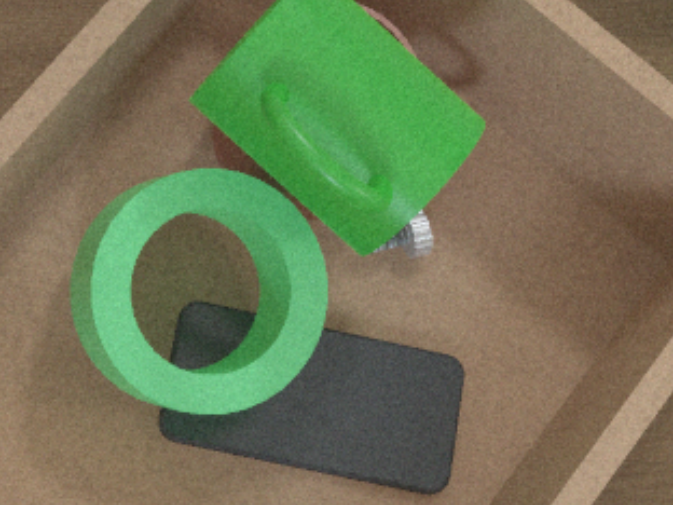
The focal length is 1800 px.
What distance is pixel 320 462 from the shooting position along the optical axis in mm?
870

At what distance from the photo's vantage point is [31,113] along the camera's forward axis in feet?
2.52

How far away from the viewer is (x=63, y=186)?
0.88 metres

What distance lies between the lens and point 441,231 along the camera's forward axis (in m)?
0.92

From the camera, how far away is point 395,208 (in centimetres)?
76.3

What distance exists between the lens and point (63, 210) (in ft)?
2.89

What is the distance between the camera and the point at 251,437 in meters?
0.86

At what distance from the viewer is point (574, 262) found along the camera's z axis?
3.071ft

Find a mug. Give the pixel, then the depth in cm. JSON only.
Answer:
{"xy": [339, 113], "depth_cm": 75.3}
